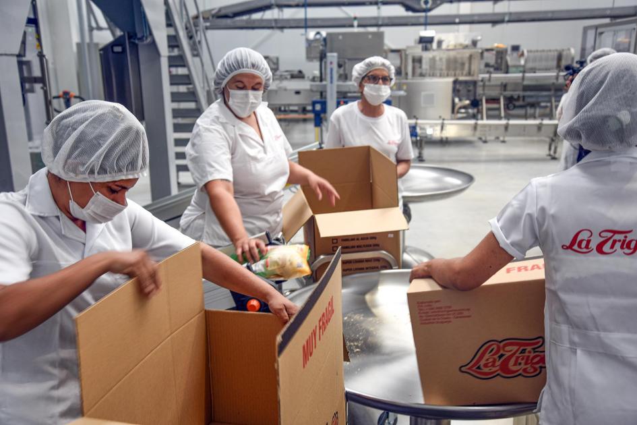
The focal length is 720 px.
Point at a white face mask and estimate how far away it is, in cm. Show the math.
Location: (95, 208)
Edge pixels: (69, 204), (125, 208)
Apparent span = √((125 - 69)² + (208 - 204)²) = 56 px
Actual span ≈ 14.5 cm
Depth = focal length × actual span / apparent span = 720 × 14.5 / 56 = 186.4 cm
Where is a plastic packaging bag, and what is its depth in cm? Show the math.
Location: (284, 262)
Edge pixels: (252, 268), (309, 258)
Apparent span = √((309 - 252)² + (268 - 258)²) = 58 px
Actual span ≈ 19.1 cm
Depth = focal length × actual span / apparent span = 720 × 19.1 / 58 = 237.1 cm
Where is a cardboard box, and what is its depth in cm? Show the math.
Location: (481, 338)
Edge pixels: (422, 384), (543, 289)
Apparent span = √((543 - 422)² + (384 - 289)²) = 154 px
Actual span ≈ 42.5 cm
Depth = focal length × actual span / apparent span = 720 × 42.5 / 154 = 198.7 cm
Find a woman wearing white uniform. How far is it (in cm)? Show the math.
Location: (240, 161)
Edge pixels: (238, 256), (245, 48)
Apparent span = √((245 - 238)² + (256 - 48)²) = 208 px
Actual span ≈ 83.3 cm
Depth = focal length × actual span / apparent span = 720 × 83.3 / 208 = 288.3 cm
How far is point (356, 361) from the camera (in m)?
2.167
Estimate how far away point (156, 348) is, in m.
1.705
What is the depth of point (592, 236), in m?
1.774
